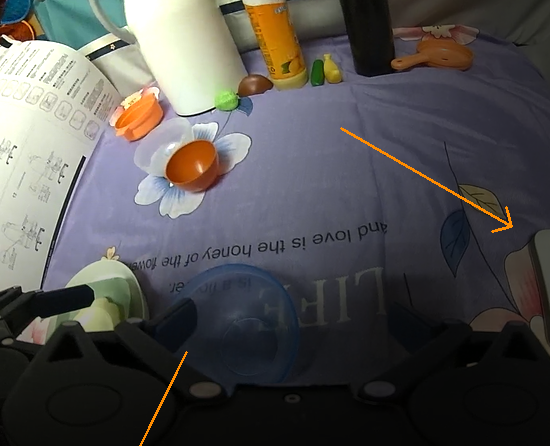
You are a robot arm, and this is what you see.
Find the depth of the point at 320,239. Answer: Approximately 0.253 meters.
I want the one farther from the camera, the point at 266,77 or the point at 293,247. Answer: The point at 266,77.
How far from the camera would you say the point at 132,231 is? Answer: Approximately 0.341 meters.
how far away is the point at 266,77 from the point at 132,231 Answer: Approximately 0.318 meters.
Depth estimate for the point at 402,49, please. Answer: Approximately 0.384 meters.
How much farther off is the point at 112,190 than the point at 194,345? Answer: Approximately 0.177 meters.
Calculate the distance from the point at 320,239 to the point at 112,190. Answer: Approximately 0.337 meters.
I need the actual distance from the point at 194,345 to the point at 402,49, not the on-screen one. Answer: Approximately 0.494 meters.
